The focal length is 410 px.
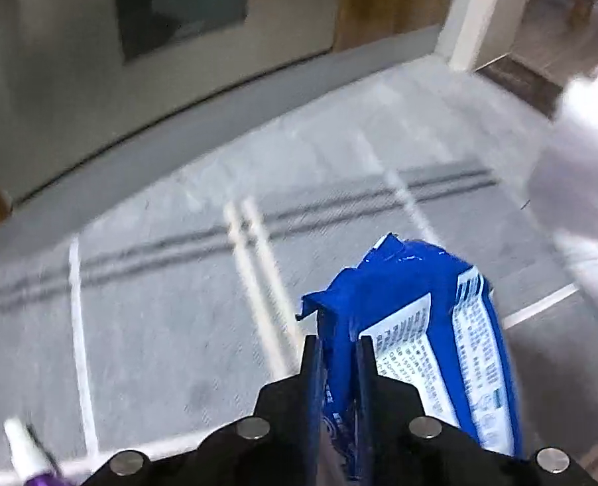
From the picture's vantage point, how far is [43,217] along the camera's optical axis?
1.587 ft

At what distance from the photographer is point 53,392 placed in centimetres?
19.8

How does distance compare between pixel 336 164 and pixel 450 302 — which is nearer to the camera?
pixel 450 302

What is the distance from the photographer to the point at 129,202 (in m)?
0.588

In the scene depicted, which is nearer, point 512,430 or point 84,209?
point 512,430

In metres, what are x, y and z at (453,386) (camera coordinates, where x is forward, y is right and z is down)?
(0.147, 0.060, 0.057)

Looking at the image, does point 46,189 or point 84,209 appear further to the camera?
point 84,209

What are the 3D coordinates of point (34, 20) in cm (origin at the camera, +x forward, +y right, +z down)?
(30.9, -27.9, -22.8)

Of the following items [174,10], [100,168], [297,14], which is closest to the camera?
[174,10]

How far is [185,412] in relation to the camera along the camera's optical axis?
0.203m

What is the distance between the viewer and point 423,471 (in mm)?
67

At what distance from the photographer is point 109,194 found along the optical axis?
1.831ft

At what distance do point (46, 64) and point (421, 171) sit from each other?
1.335 feet

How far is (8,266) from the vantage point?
0.244 m

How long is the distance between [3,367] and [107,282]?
0.094 metres

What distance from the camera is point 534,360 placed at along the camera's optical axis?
22.7cm

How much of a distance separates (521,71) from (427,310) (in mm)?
1171

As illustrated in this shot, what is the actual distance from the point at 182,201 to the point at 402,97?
51.0cm

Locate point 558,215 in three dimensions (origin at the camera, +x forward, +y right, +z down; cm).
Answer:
(13.9, 10.3, -1.1)

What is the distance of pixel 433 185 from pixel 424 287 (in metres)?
0.193

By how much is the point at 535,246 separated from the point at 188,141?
20.12 inches

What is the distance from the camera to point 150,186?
0.609 metres

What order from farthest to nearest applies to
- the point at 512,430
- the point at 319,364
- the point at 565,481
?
1. the point at 512,430
2. the point at 319,364
3. the point at 565,481
